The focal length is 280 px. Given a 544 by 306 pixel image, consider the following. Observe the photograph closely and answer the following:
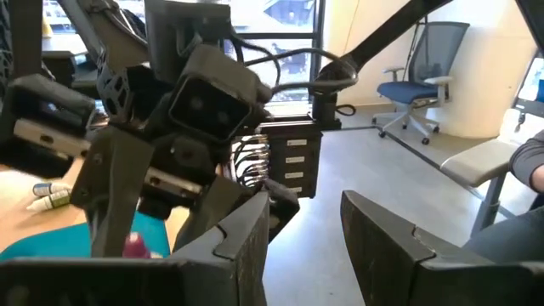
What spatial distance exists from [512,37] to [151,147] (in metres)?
3.044

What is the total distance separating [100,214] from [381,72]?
346.0 cm

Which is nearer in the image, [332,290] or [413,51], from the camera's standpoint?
[332,290]

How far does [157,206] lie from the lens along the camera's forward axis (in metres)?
0.174

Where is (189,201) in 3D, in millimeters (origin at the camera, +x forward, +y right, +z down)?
(184, -57, 31)

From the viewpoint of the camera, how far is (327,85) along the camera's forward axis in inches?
23.62

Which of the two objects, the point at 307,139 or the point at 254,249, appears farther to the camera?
the point at 307,139

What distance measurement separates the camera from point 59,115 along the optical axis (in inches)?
6.25

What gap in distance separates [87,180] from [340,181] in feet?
6.533

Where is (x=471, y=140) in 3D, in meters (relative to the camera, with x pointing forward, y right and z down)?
(2.733, 1.974, -0.149)

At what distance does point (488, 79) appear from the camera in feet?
7.923

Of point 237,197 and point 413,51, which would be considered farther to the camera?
point 413,51

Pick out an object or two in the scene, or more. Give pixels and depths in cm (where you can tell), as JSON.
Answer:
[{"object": "purple cap", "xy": [136, 247]}, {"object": "teal tray", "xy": [51, 242], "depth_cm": 25.4}]

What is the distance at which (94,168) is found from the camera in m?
0.161

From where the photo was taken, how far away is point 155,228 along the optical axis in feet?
0.951

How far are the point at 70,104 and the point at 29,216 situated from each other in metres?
0.320

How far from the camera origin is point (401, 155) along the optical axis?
2.477 metres

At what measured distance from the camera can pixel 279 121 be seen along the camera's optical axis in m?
0.633
